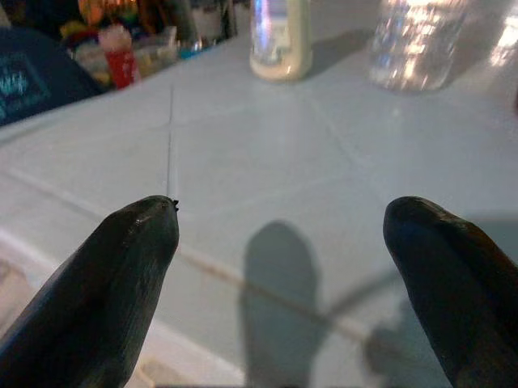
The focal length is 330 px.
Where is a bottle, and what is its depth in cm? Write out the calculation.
Position in the image: (281, 54)
Edge pixels: (252, 40), (310, 40)
Size in the image = 310 - 252 = 58 px
Physical size ≈ 5.2 cm
Distance = focal length * physical size / size in the image = 330 * 5.2 / 58 = 29.6 cm
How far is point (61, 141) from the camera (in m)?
0.243
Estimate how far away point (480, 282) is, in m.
0.064
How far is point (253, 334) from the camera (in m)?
0.121
